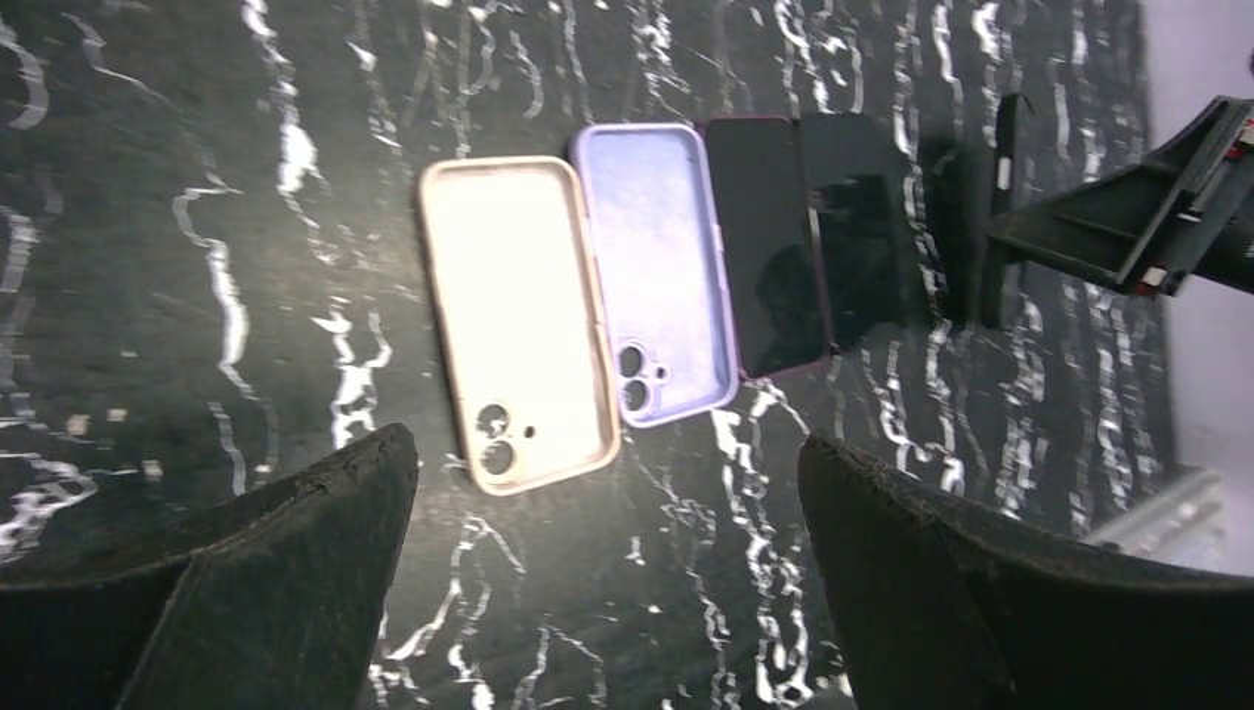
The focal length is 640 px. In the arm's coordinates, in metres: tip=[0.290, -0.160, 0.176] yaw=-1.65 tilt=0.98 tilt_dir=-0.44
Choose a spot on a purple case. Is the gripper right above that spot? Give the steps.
Purple case: pixel (638, 161)
Spot straight below the gripper: (445, 403)
Error right in the image ≈ 0.095 m
Error up in the image ≈ 0.123 m
Image right, in the arm's axes = (cos(yaw), sin(yaw)) = (cos(-1.65), sin(-1.65)) = (-0.079, -0.997)
Image up, in the arm's axes = (-sin(yaw), cos(yaw)) = (0.997, -0.079)
Move = error right · image right + error up · image up = 0.095 · (-0.079, -0.997) + 0.123 · (0.997, -0.079) = (0.115, -0.104) m
Target = tip + move = (0.290, -0.160) + (0.115, -0.104) = (0.405, -0.264) m
Distance to move = √(0.115² + (-0.104)²) = 0.155 m
Lined up (within 0.02 m)? 0.155 ≥ 0.02, so no
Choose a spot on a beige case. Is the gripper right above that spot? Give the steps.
Beige case: pixel (515, 287)
Spot straight below the gripper: (445, 403)
Error right in the image ≈ 0.031 m
Error up in the image ≈ 0.055 m
Image right, in the arm's axes = (cos(yaw), sin(yaw)) = (cos(-1.65), sin(-1.65)) = (-0.079, -0.997)
Image up, in the arm's axes = (-sin(yaw), cos(yaw)) = (0.997, -0.079)
Move = error right · image right + error up · image up = 0.031 · (-0.079, -0.997) + 0.055 · (0.997, -0.079) = (0.052, -0.035) m
Target = tip + move = (0.290, -0.160) + (0.052, -0.035) = (0.342, -0.195) m
Distance to move = √(0.052² + (-0.035)²) = 0.063 m
Lined up (within 0.02 m)? 0.063 ≥ 0.02, so no
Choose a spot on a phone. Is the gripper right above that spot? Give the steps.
Phone: pixel (777, 287)
Spot straight below the gripper: (445, 403)
Error right in the image ≈ 0.185 m
Error up in the image ≈ 0.064 m
Image right, in the arm's axes = (cos(yaw), sin(yaw)) = (cos(-1.65), sin(-1.65)) = (-0.079, -0.997)
Image up, in the arm's axes = (-sin(yaw), cos(yaw)) = (0.997, -0.079)
Move = error right · image right + error up · image up = 0.185 · (-0.079, -0.997) + 0.064 · (0.997, -0.079) = (0.049, -0.190) m
Target = tip + move = (0.290, -0.160) + (0.049, -0.190) = (0.339, -0.350) m
Distance to move = √(0.049² + (-0.190)²) = 0.196 m
Lined up (within 0.02 m)? 0.196 ≥ 0.02, so no
